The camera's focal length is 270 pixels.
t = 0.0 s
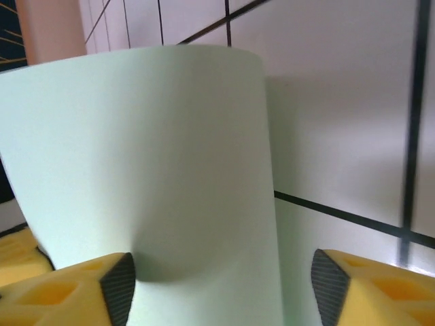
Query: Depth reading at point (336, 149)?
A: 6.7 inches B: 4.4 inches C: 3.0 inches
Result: B
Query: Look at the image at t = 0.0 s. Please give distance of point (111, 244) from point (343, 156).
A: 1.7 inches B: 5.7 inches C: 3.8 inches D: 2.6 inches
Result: C
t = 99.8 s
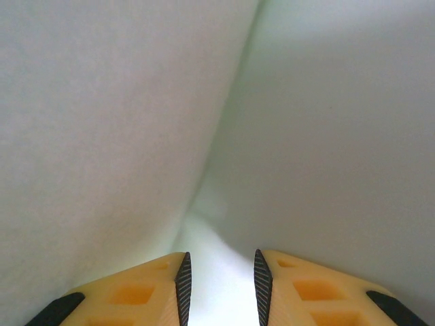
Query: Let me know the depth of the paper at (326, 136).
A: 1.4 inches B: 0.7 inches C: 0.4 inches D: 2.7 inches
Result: D
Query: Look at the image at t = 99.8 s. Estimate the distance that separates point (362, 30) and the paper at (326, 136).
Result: 1.0 inches
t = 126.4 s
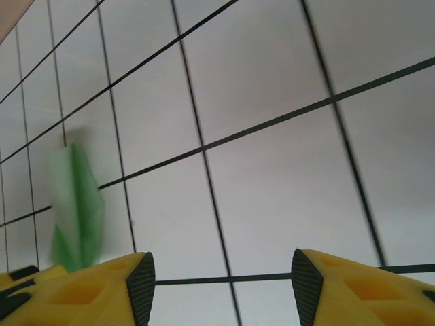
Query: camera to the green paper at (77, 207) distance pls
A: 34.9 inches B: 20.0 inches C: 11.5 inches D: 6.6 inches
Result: C
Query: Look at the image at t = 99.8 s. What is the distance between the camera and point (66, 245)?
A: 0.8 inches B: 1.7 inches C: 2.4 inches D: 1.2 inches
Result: C
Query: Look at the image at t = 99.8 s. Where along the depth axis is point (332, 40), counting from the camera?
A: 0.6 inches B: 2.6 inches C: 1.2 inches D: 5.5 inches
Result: B
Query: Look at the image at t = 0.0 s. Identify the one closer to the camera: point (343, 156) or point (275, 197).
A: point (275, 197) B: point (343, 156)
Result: B
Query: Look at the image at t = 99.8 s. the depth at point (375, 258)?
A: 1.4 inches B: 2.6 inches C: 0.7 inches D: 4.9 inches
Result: B
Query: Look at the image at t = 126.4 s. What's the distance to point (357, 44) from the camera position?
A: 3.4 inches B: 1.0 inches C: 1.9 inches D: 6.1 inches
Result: D
